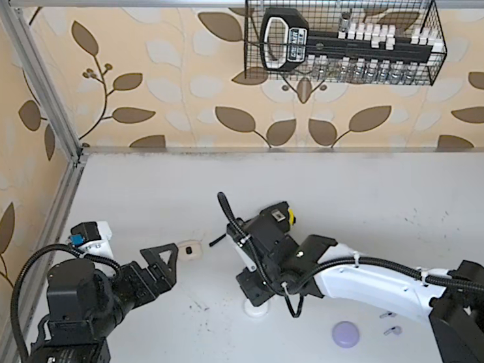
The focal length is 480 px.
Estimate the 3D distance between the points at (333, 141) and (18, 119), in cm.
73.6
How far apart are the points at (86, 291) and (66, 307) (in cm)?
2.9
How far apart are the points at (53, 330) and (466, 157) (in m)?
1.030
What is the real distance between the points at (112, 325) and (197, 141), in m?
0.686
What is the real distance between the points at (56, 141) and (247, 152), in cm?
47.8
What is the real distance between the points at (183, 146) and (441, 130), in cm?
65.8
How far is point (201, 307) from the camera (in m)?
0.953
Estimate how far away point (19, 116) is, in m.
1.035
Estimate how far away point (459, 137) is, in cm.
123.8
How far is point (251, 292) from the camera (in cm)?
81.4
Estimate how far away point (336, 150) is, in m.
1.259
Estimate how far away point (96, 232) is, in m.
0.693
